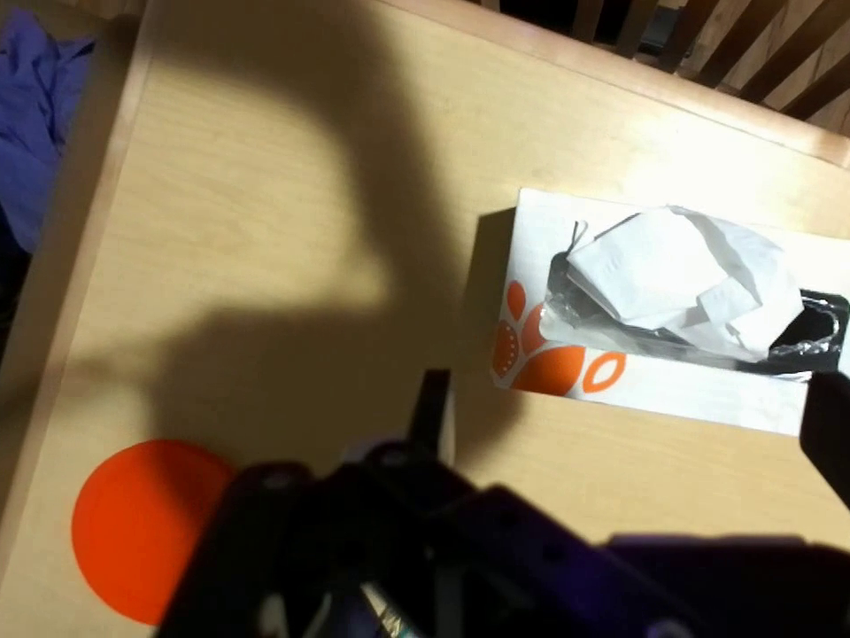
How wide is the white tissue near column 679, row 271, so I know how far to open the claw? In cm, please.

6.4cm

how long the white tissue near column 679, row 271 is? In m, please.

0.122m

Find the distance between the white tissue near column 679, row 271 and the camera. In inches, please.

13.5in

